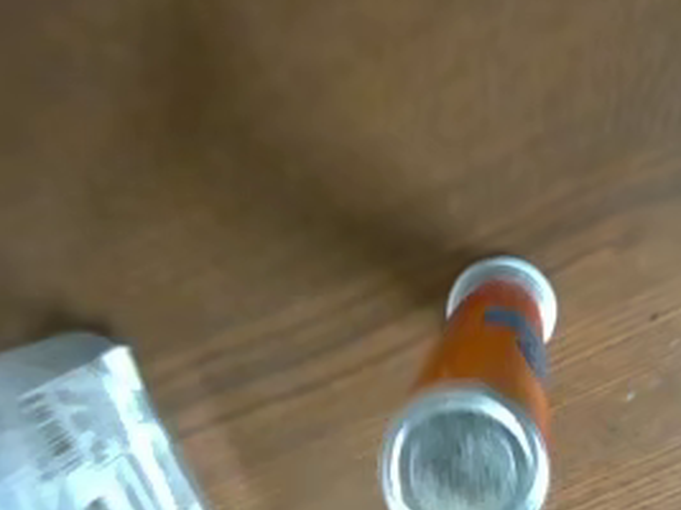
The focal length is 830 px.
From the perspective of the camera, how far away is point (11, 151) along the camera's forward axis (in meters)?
0.294

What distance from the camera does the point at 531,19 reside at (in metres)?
0.250

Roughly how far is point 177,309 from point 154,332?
0.011m

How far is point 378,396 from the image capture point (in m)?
0.278

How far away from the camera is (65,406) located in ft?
0.808

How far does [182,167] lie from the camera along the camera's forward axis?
0.282 m

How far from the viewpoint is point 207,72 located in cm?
27.6

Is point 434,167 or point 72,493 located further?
point 434,167

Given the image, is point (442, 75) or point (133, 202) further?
point (133, 202)

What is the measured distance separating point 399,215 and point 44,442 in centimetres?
11.7

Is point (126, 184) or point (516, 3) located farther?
point (126, 184)

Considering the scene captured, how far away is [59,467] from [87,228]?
0.290 feet

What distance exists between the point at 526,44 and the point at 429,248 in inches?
2.80

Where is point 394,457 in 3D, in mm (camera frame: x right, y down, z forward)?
(9, 33, 135)

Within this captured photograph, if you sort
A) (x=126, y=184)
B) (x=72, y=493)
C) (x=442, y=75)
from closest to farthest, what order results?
1. (x=72, y=493)
2. (x=442, y=75)
3. (x=126, y=184)

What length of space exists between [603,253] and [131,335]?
0.158m

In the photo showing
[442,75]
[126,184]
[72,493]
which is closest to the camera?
[72,493]

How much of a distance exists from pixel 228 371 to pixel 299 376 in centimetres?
2.4

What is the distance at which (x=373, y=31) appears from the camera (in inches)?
10.33

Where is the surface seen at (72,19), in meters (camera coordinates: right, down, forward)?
(-0.082, -0.074, 0.284)

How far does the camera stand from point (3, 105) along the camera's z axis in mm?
293

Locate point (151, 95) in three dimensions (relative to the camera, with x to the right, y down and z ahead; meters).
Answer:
(-0.058, -0.051, 0.281)

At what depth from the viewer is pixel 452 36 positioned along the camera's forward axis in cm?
25.7
